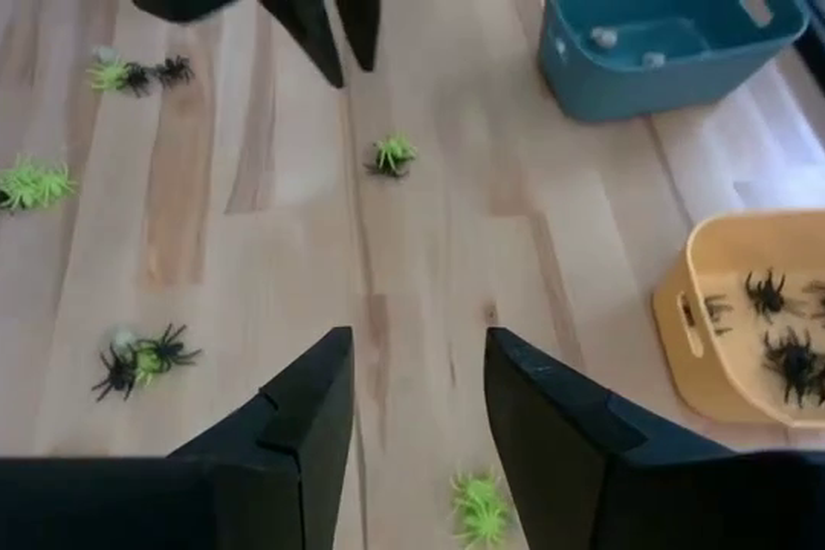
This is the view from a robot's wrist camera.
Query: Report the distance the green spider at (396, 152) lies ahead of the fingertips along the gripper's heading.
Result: The green spider at (396, 152): 0.247 m.
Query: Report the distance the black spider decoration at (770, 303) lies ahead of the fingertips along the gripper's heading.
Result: The black spider decoration at (770, 303): 0.167 m.
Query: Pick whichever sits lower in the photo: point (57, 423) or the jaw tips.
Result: Point (57, 423) is lower in the photo.
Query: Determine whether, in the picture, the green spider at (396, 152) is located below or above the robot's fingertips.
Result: The green spider at (396, 152) appears above the robot's fingertips in the picture.
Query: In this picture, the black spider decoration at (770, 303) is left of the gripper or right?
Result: Pretty sure it's right.
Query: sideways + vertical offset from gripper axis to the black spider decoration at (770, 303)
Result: The gripper should go 0.217 m to the right and 0.063 m down.
